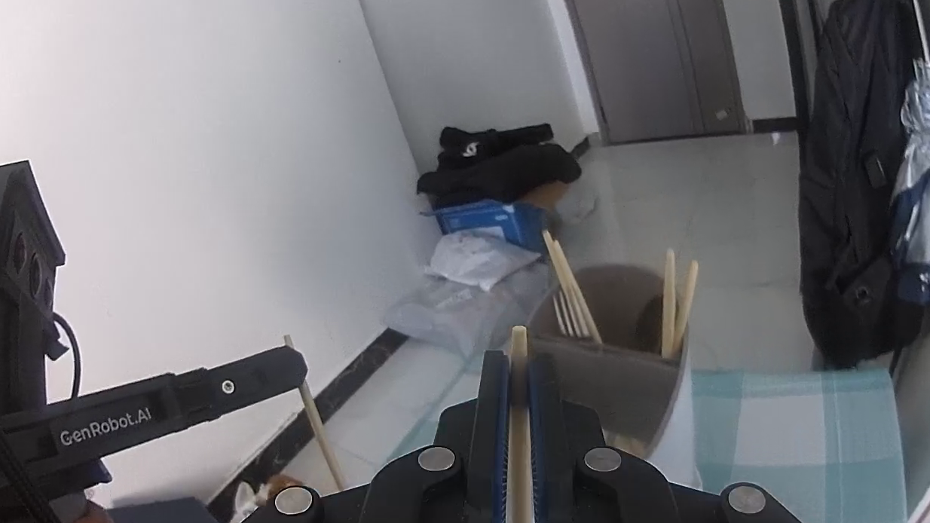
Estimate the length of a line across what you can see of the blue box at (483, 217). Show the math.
Physical span ~ 34.1 cm
Edges: (438, 208), (542, 229)
Span in the image = sqrt((542 - 438)**2 + (229 - 208)**2) = 106 px
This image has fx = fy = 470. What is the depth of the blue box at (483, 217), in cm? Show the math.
Distance = focal length * physical span / span in the image = 470 * 34.1 / 106 = 151.2 cm
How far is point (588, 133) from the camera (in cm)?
263.2
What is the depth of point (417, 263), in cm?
144.2
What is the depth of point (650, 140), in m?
2.541
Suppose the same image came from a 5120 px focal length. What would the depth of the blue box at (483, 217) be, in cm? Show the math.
Distance = focal length * physical span / span in the image = 5120 * 34.1 / 106 = 1647.1 cm
